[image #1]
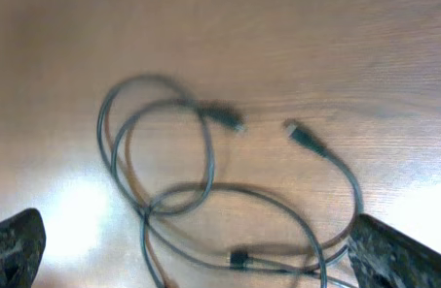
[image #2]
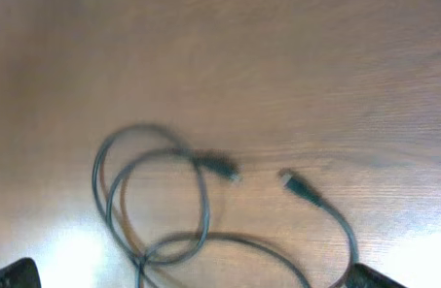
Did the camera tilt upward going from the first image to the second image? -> Yes.
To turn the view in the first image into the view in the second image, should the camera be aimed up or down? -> Up.
